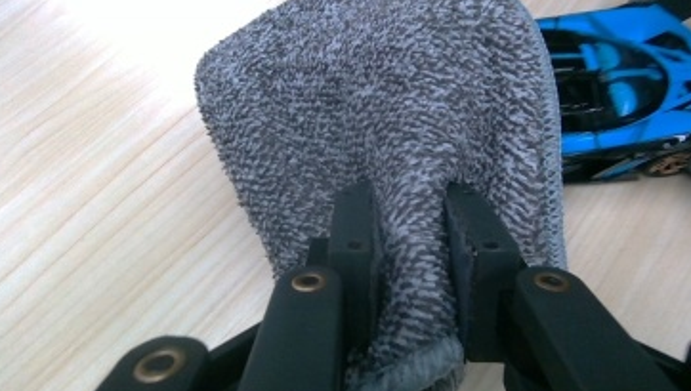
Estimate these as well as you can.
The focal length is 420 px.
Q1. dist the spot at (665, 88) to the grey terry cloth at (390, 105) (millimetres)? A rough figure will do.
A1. 111 millimeters

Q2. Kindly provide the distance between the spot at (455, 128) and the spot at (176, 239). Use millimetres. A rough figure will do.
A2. 120 millimeters

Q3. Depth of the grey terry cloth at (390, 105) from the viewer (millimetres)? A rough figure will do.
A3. 99 millimeters

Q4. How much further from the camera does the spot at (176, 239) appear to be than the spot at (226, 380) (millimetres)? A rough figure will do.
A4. 101 millimeters

